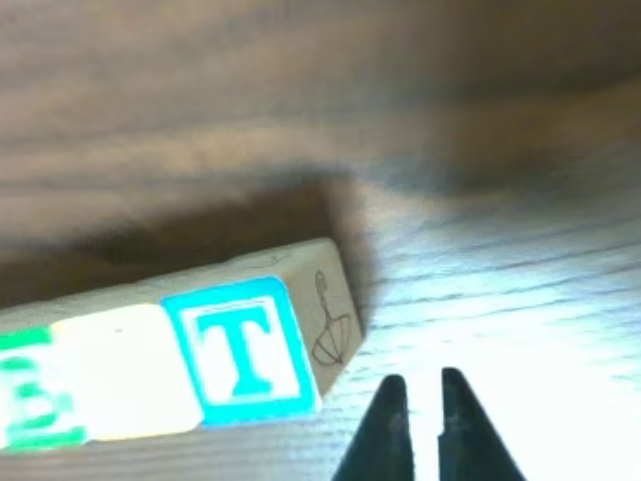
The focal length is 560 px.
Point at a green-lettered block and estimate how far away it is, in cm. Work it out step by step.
Pixel: (21, 364)
Edge pixels: (7, 334), (51, 447)
Span in the image = sqrt((51 - 7)**2 + (447 - 334)**2) = 121 px
Actual span ~ 3.0 cm
Depth = focal length * actual span / span in the image = 560 * 3.0 / 121 = 13.9 cm
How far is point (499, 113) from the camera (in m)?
0.125
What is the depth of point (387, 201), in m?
0.135
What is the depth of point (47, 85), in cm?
15.1
